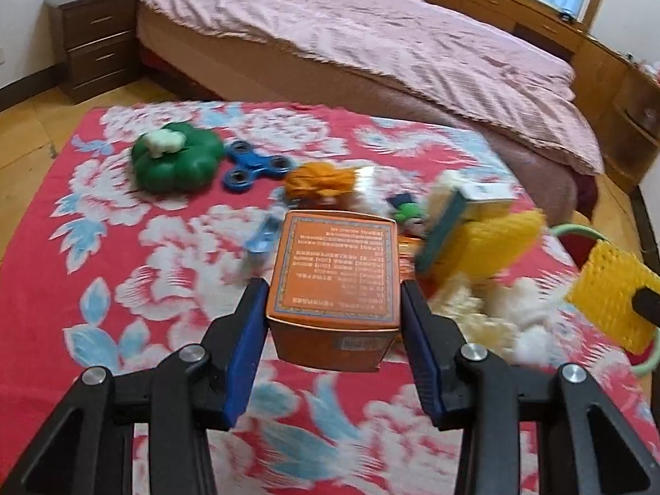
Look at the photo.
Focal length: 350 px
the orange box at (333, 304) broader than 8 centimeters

no

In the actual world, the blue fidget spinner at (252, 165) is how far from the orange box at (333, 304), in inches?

about 9.4 inches

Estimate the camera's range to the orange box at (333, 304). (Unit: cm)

about 10.7 centimeters

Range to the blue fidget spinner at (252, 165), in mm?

about 323 millimeters

